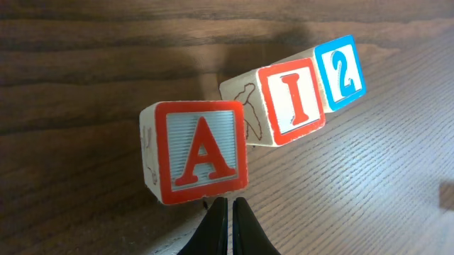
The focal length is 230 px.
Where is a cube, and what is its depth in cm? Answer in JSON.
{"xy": [193, 138], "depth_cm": 6.9}
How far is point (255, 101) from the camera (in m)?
0.085
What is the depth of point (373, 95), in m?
0.169
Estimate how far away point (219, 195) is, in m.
0.107
